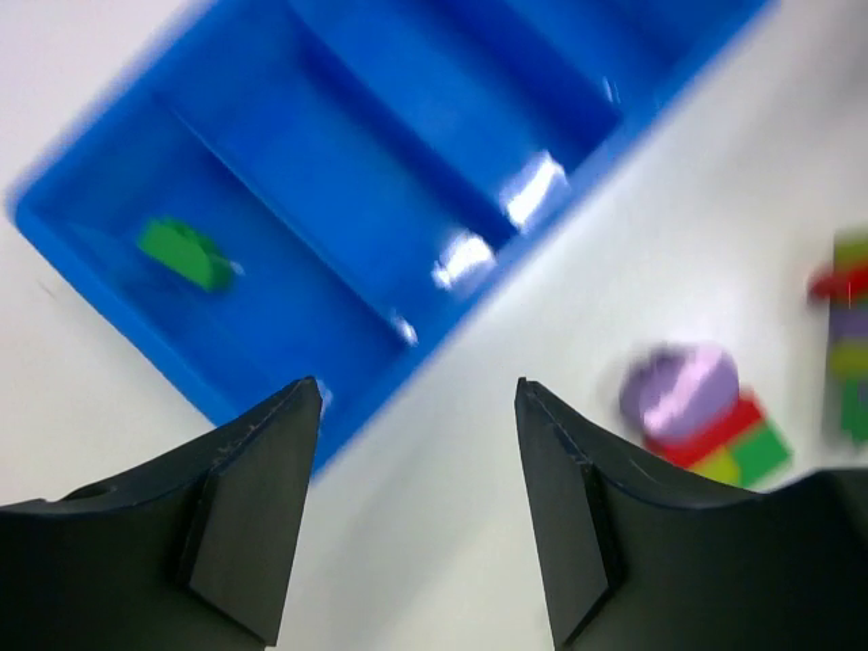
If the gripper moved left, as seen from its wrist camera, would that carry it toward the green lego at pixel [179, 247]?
yes
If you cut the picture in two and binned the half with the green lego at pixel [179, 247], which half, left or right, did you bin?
left
